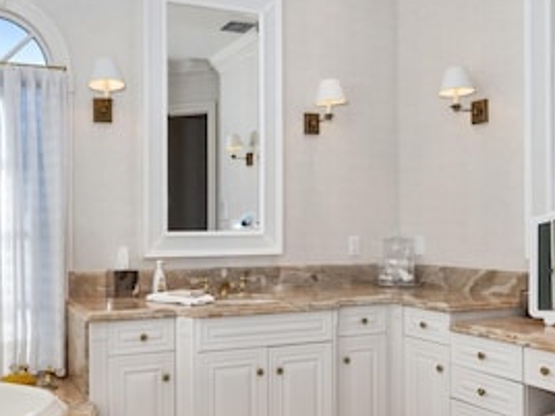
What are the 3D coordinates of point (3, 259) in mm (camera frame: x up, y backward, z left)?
(-244, -2860, 1295)

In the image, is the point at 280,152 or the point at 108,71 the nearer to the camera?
the point at 108,71

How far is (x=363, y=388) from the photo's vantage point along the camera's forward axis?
3355 millimetres

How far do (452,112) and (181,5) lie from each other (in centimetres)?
163

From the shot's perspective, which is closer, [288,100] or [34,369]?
[34,369]

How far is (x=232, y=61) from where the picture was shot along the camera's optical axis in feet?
11.9

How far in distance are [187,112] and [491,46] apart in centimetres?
165

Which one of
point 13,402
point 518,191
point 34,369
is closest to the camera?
point 13,402

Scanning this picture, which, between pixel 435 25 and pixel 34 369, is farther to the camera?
pixel 435 25

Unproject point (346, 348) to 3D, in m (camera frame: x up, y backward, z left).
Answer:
(-0.72, -3.30, -0.34)

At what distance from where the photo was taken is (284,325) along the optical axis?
3.06m

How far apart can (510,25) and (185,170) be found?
1.83 m

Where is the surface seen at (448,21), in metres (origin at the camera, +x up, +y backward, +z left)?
(1.05, -3.85, -0.94)

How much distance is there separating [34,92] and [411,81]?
2269 mm

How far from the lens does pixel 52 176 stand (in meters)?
2.97

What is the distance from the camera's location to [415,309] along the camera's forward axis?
332 cm

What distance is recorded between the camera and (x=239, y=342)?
9.64ft

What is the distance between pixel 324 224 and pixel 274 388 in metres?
1.17

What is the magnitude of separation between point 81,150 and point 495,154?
7.09 feet

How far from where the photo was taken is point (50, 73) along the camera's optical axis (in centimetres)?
303

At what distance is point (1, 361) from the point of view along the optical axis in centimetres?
283

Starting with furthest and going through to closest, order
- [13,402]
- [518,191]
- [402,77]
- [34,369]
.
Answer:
[402,77], [518,191], [34,369], [13,402]

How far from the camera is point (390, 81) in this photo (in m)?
4.15
